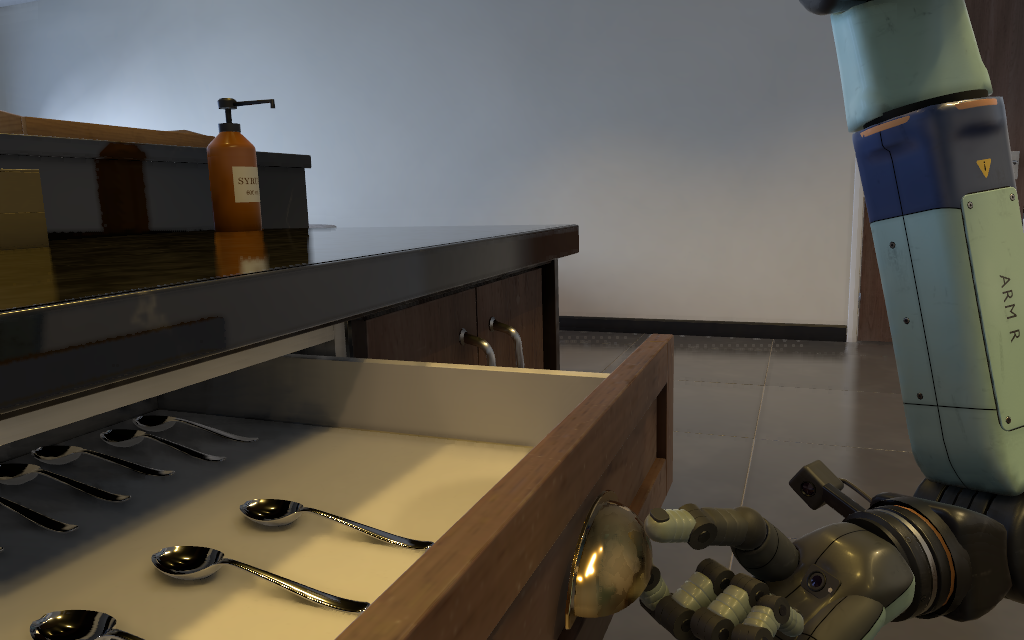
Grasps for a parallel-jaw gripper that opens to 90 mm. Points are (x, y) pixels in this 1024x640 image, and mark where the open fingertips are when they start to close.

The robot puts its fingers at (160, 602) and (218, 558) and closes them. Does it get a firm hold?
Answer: No

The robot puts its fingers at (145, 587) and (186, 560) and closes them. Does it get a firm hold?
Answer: No

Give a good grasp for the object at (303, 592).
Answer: [[239, 599], [273, 570]]

